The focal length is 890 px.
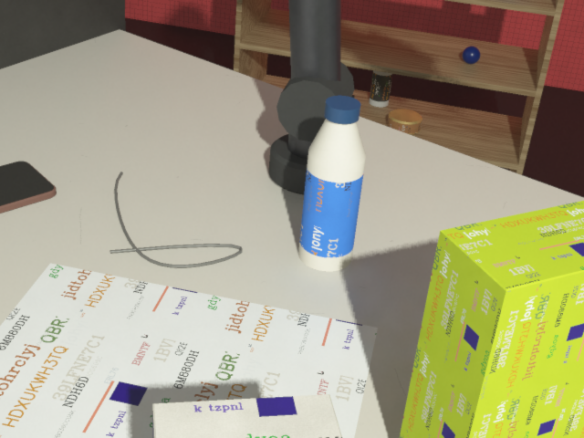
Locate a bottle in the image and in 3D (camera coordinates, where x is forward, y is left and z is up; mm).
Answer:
[333,188], at (776, -36, 26)

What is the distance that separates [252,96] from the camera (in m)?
1.140

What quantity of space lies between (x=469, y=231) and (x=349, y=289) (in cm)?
28.1

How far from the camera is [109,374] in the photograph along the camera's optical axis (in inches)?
26.83

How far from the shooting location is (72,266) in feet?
2.613

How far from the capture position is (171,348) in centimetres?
71.3

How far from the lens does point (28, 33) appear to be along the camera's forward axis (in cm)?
117.0

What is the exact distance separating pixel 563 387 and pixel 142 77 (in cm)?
76.5

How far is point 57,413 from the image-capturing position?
2.106 ft

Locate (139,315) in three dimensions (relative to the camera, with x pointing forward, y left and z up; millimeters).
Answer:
(746, 128, -81)

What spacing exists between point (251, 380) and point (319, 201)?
0.179 meters

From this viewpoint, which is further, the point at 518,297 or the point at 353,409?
the point at 353,409

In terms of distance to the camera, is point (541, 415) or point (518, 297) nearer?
point (518, 297)

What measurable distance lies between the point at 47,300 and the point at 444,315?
0.366 metres

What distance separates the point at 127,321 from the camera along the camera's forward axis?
29.02 inches

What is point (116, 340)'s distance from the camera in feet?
2.348

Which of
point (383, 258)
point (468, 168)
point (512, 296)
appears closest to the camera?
point (512, 296)

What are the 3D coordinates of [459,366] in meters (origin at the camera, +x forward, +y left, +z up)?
(0.536, -0.100, -0.088)
